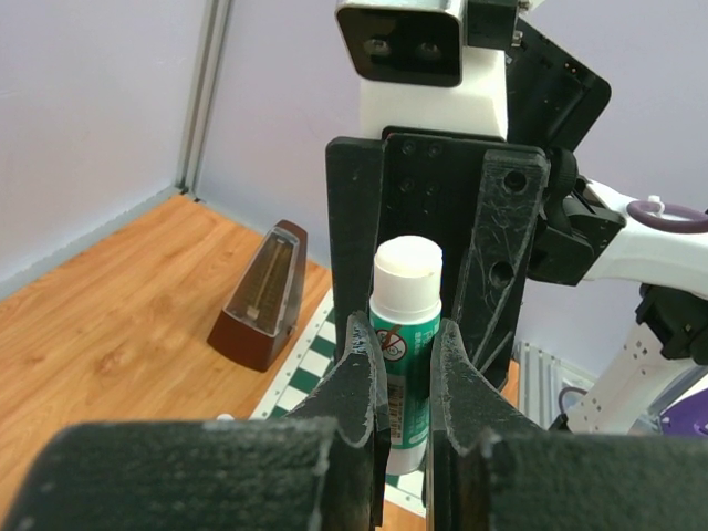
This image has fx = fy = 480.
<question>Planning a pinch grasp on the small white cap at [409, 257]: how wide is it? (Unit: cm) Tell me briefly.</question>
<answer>roughly 1.6cm</answer>
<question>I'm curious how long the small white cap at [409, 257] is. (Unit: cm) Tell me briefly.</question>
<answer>It's about 2.3cm long.</answer>
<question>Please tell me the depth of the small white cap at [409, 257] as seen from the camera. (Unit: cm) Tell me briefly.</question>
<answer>Depth: 11.9cm.</answer>
